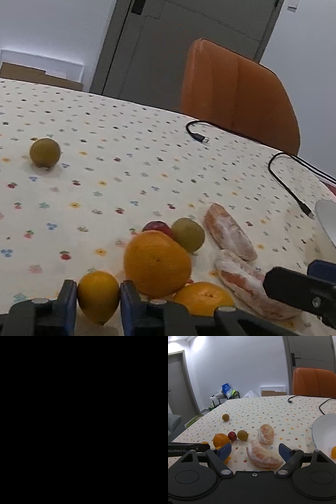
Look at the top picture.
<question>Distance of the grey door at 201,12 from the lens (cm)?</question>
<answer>~159.7 cm</answer>
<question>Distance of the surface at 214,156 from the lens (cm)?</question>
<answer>~45.8 cm</answer>
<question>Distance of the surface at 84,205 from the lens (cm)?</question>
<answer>~24.3 cm</answer>
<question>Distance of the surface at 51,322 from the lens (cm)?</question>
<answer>~8.7 cm</answer>
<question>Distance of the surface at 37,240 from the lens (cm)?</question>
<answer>~19.0 cm</answer>
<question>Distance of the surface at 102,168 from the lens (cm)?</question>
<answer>~30.2 cm</answer>
